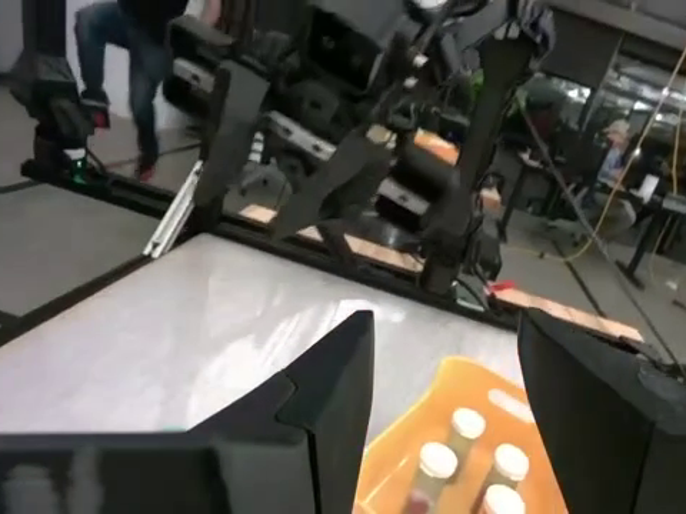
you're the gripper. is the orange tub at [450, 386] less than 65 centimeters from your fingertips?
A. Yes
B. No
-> A.
